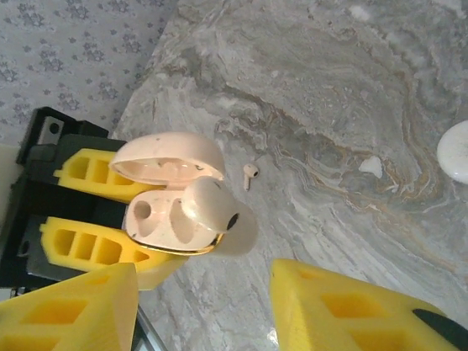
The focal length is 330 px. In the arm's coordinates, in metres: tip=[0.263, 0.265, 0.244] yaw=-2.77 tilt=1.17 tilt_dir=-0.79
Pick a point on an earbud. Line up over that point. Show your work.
Earbud: at (209, 204)
Where the gripper would land: (423, 320)
Gap right in the picture ≈ -0.003 m
Gap up in the picture ≈ 0.025 m
Picture right, in the arm's axes = (cos(yaw), sin(yaw)) = (cos(-2.77), sin(-2.77)) = (-0.932, -0.363)
Picture up, in the arm's axes = (-sin(yaw), cos(yaw)) = (0.363, -0.932)
Move = gap right × picture right + gap up × picture up = -0.003 × (-0.932, -0.363) + 0.025 × (0.363, -0.932) = (0.012, -0.022) m
Target = tip + move = (0.263, 0.265) + (0.012, -0.022) = (0.275, 0.243) m
Distance to move = √(0.012² + (-0.022)²) = 0.025 m
Lined up before the move (within 0.02 m)? 0.025 ≥ 0.02, so no
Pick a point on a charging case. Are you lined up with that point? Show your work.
Charging case: at (171, 159)
Where the gripper would land: (423, 320)
Gap right in the picture ≈ -0.012 m
Gap up in the picture ≈ 0.042 m
Picture right, in the arm's axes = (cos(yaw), sin(yaw)) = (cos(-2.77), sin(-2.77)) = (-0.932, -0.363)
Picture up, in the arm's axes = (-sin(yaw), cos(yaw)) = (0.363, -0.932)
Move = gap right × picture right + gap up × picture up = -0.012 × (-0.932, -0.363) + 0.042 × (0.363, -0.932) = (0.026, -0.035) m
Target = tip + move = (0.263, 0.265) + (0.026, -0.035) = (0.289, 0.230) m
Distance to move = √(0.026² + (-0.035)²) = 0.044 m
Lined up (within 0.02 m)? 0.044 ≥ 0.02, so no
